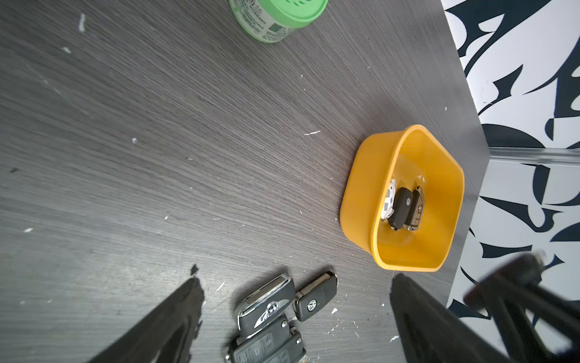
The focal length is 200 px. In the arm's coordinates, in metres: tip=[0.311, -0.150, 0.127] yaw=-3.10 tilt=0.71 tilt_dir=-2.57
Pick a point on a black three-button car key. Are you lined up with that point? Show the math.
Black three-button car key: at (319, 292)
Where the gripper would land if lowered straight down: (221, 220)
Error right in the image ≈ 0.105 m
Error up in the image ≈ -0.102 m
Image right, in the arm's axes = (cos(yaw), sin(yaw)) = (cos(-3.10), sin(-3.10)) = (-0.999, -0.042)
Image up, in the arm's axes = (-sin(yaw), cos(yaw)) = (0.042, -0.999)
Move = error right * image right + error up * image up = 0.105 * (-0.999, -0.042) + (-0.102) * (0.042, -0.999) = (-0.109, 0.097) m
New position = tip + move = (0.311, -0.150) + (-0.109, 0.097) = (0.202, -0.053) m
Distance to move = sqrt((-0.109)^2 + 0.097^2) = 0.146 m
Lined up (within 0.02 m)? 0.146 >= 0.02, so no
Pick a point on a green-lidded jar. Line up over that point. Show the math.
Green-lidded jar: at (269, 19)
Where the gripper would land if lowered straight down: (221, 220)
Error right in the image ≈ 0.030 m
Error up in the image ≈ 0.150 m
Image right, in the arm's axes = (cos(yaw), sin(yaw)) = (cos(-3.10), sin(-3.10)) = (-0.999, -0.042)
Image up, in the arm's axes = (-sin(yaw), cos(yaw)) = (0.042, -0.999)
Move = error right * image right + error up * image up = 0.030 * (-0.999, -0.042) + 0.150 * (0.042, -0.999) = (-0.024, -0.151) m
New position = tip + move = (0.311, -0.150) + (-0.024, -0.151) = (0.287, -0.301) m
Distance to move = sqrt((-0.024)^2 + (-0.151)^2) = 0.153 m
Already lined up (within 0.02 m)? 0.153 >= 0.02, so no
